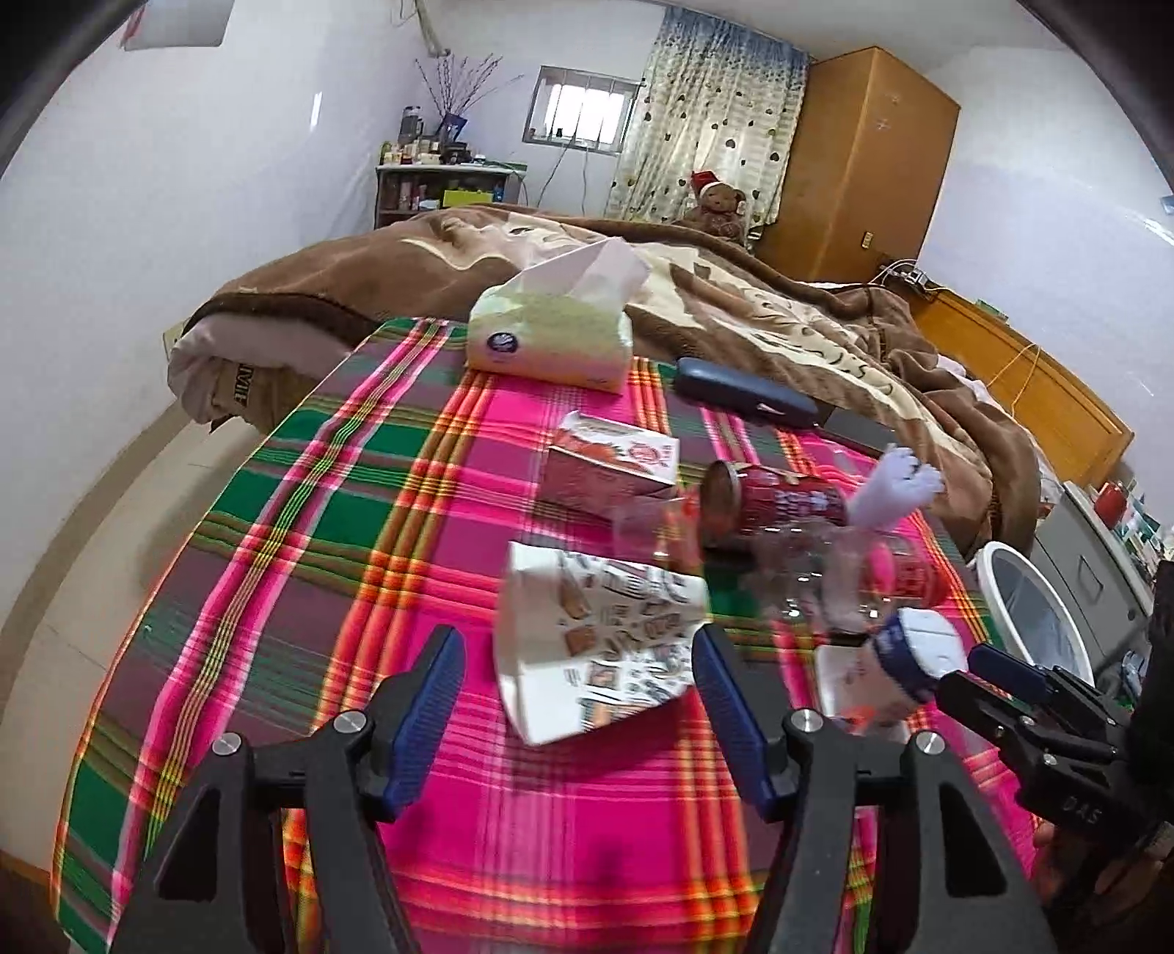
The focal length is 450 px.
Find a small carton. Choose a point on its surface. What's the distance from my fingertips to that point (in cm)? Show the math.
Where the fingertips would meet: at (581, 632), depth: about 13.1 cm
Small carton: at (601, 465), depth: about 23.1 cm
Forward = object depth - fingertip depth = 23.1 - 13.1 = 10.0 cm
Right of the fingertips: about 1.0 cm
Down from the fingertips: about -6.0 cm
Straight-line distance = sqrt(forward^2 + right^2 + down^2) = sqrt(10.0^2 + 1.0^2 + (-6.0)^2) = 11.7 cm
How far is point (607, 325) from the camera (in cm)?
34.5
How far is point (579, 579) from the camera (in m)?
0.169
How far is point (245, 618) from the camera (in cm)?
15.5
